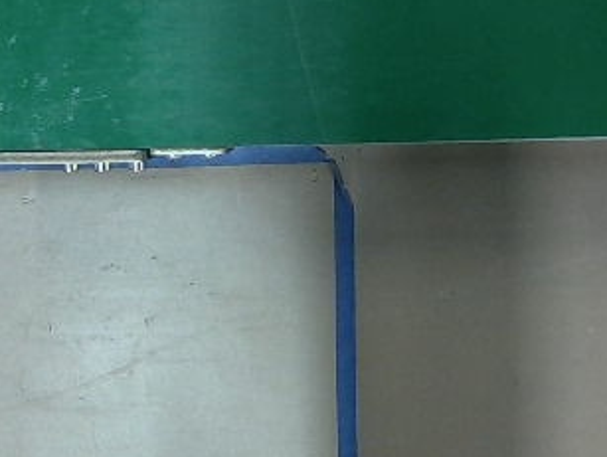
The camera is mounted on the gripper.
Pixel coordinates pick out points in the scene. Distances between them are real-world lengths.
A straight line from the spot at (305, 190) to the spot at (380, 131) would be 8.5 cm long.
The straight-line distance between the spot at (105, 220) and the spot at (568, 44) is 23.6 cm.
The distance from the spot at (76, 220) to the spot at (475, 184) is 20.1 cm.
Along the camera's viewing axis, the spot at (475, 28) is 37.7 cm out.
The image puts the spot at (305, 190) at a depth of 45.9 cm.
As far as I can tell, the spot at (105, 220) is 46.1 cm from the camera.
